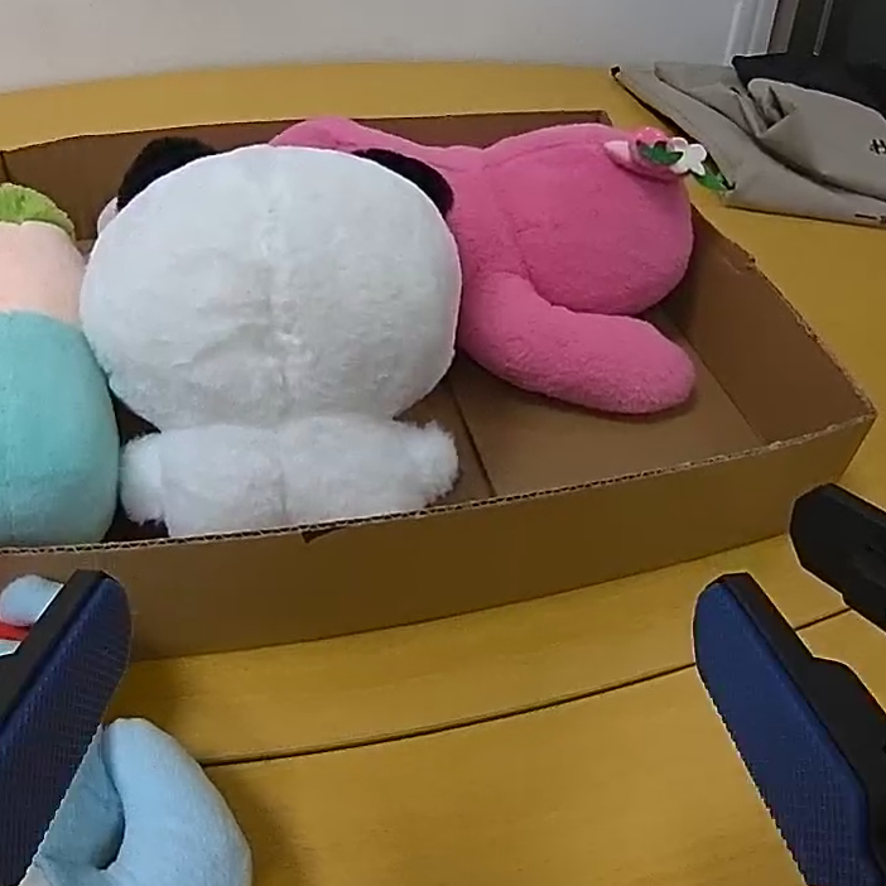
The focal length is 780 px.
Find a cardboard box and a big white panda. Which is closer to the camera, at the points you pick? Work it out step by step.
Cardboard box: pixel (550, 566), depth ~ 31.4 cm
Big white panda: pixel (285, 326), depth ~ 27.2 cm
Comparison: 27.2 < 31.4
Closer to the camera: big white panda
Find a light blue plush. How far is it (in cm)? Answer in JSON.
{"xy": [134, 868], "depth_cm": 18.2}
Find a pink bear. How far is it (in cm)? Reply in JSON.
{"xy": [550, 263], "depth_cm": 42.1}
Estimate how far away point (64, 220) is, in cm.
34.9
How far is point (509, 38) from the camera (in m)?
0.925
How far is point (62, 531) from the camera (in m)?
0.265
